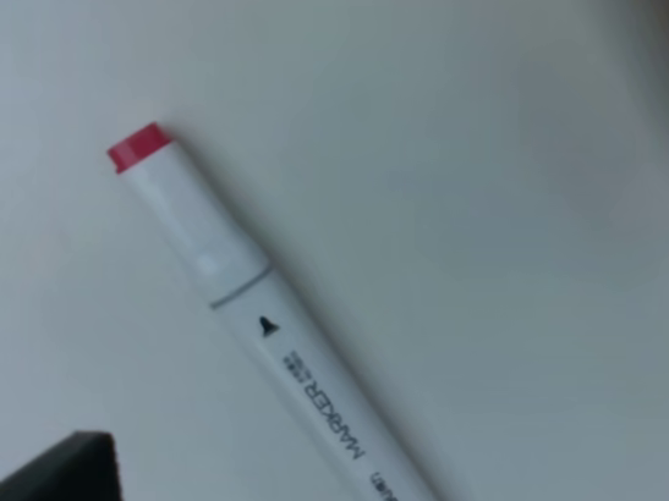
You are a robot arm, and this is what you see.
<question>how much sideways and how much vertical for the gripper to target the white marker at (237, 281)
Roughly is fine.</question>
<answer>About 36 millimetres left and 15 millimetres up.</answer>
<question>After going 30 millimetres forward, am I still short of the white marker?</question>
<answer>yes</answer>
